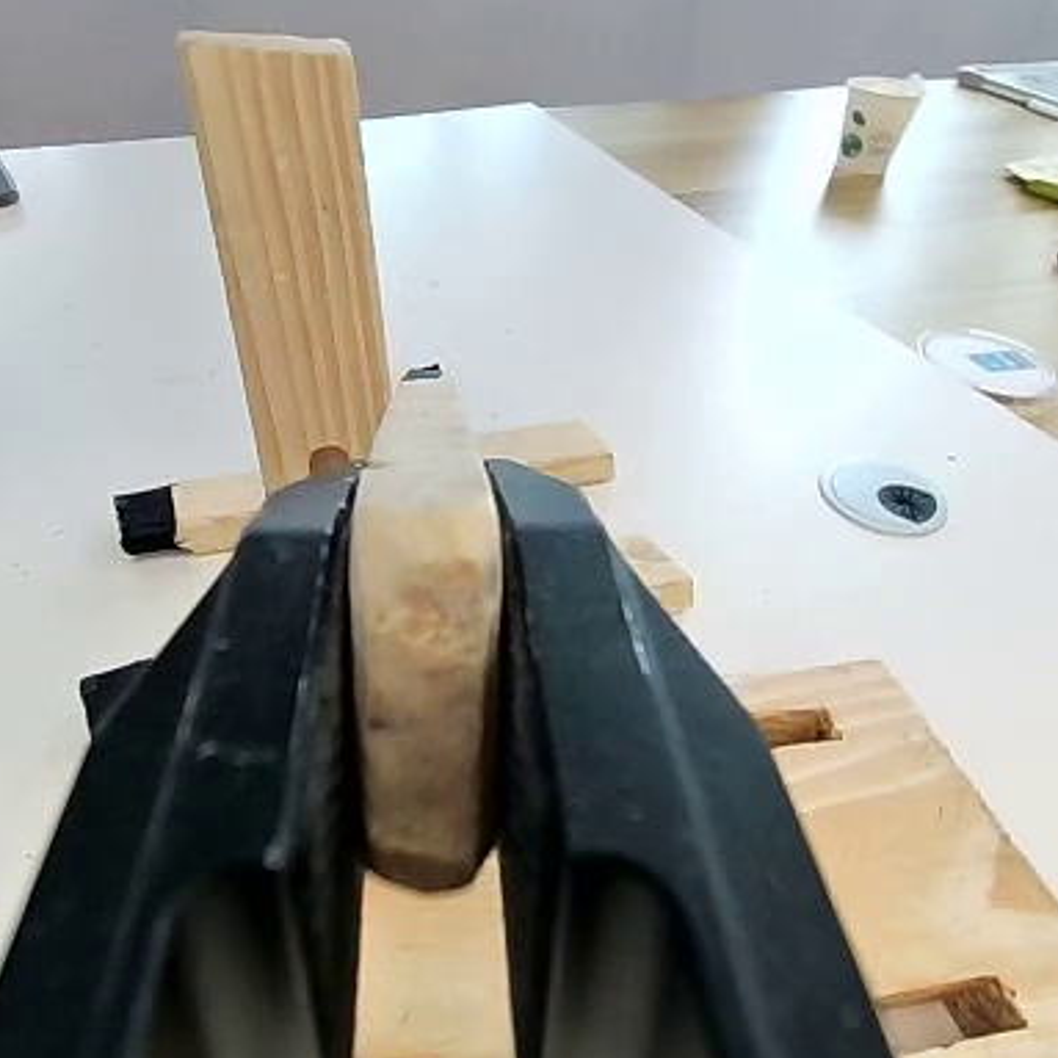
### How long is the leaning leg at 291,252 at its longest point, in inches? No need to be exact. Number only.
4

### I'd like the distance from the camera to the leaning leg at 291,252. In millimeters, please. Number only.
195

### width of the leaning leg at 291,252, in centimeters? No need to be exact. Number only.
4

